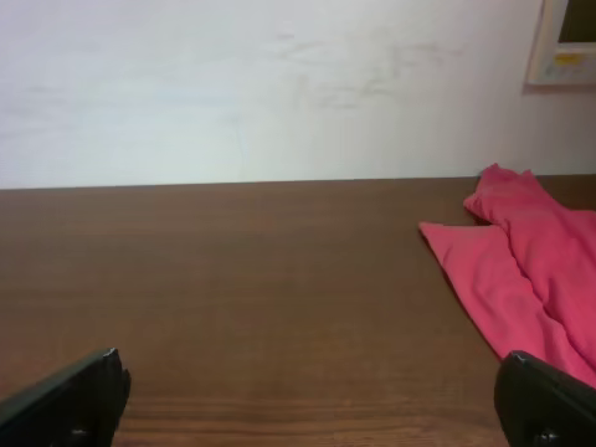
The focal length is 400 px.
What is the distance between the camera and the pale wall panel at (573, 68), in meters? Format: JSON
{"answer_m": 0.547}
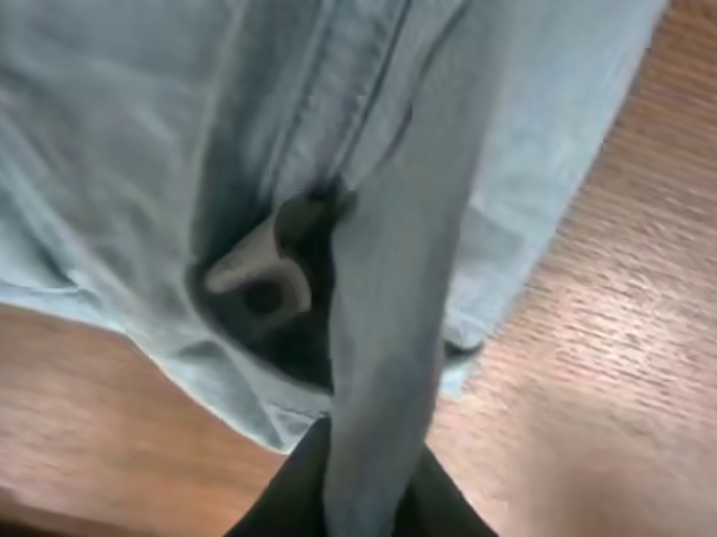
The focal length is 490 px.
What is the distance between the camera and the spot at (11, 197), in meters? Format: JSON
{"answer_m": 0.133}
